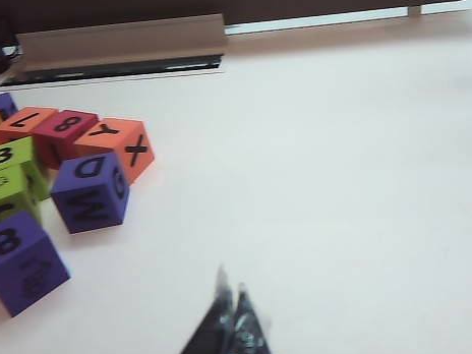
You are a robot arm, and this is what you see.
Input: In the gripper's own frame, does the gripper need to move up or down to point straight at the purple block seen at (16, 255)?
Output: Go down.
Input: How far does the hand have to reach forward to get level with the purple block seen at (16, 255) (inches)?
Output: Roughly 6.9 in ahead of the tips.
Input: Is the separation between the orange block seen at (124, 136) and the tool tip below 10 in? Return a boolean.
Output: false
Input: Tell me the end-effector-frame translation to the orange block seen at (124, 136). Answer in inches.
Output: It's 6.0 in left, 7.1 in down and 12.9 in forward.
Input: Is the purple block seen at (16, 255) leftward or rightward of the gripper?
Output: For the purple block seen at (16, 255), it's left.
